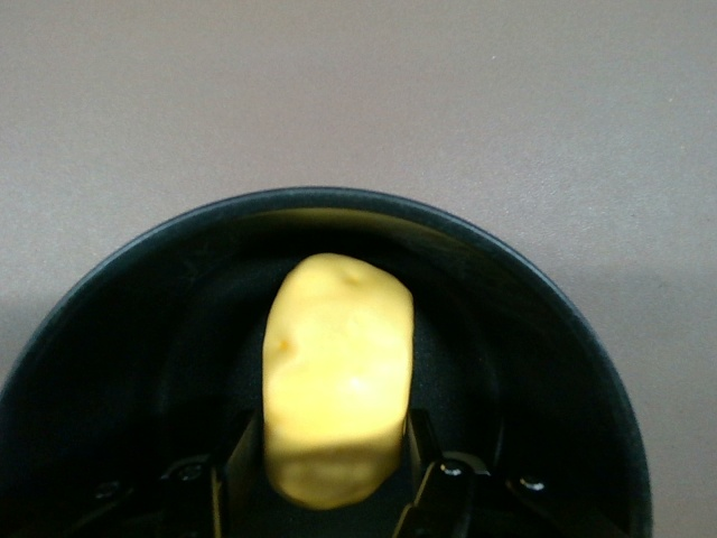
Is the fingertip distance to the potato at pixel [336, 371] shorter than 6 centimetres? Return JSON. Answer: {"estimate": true}
